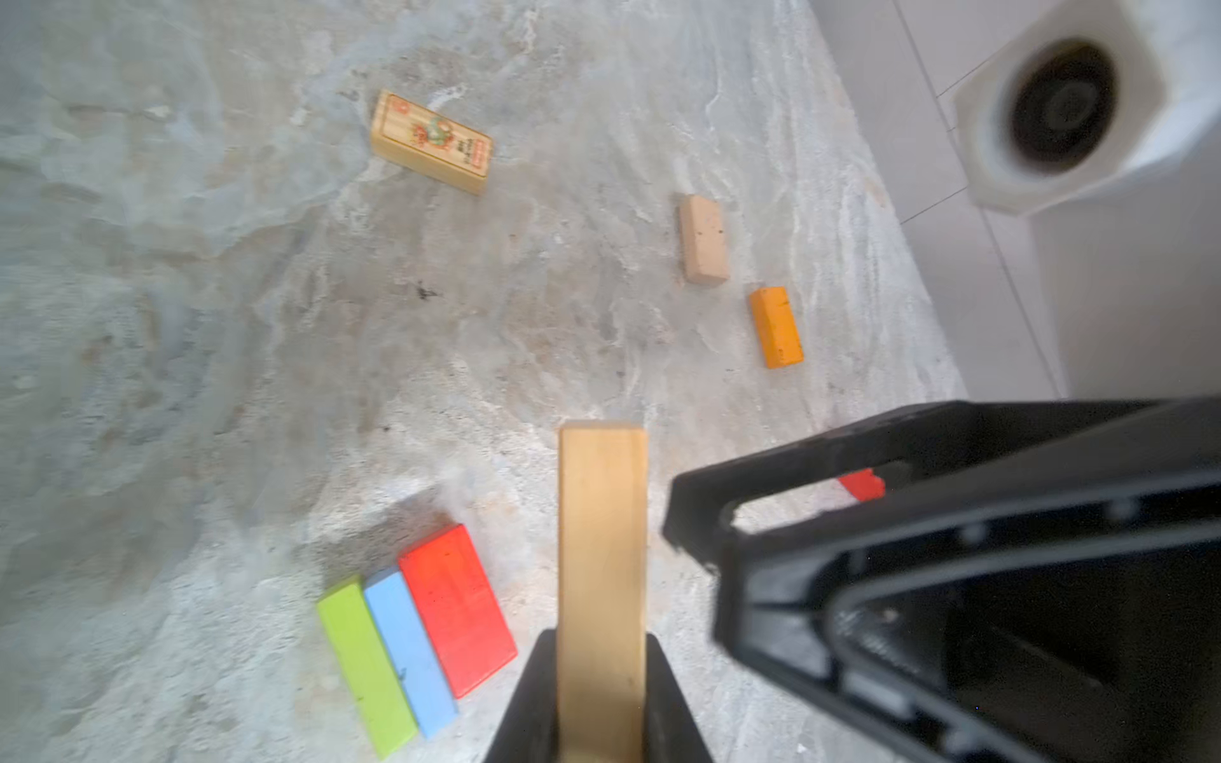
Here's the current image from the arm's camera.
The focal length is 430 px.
The photo shows the pale tan block @ (704, 239), relative to the printed tan block @ (434, 143), on the right.
toward the printed tan block @ (434, 143), the camera-relative depth direction for the plain tan block @ (602, 563): farther
the depth move for the plain tan block @ (602, 563) to reach the pale tan block @ (704, 239), relative to the camera, is farther
For the printed tan block @ (434, 143) versus the plain tan block @ (602, 563) in the camera frame, the vertical direction is up.
Vertical direction of the plain tan block @ (602, 563) from the pale tan block @ (704, 239) in the frame: down
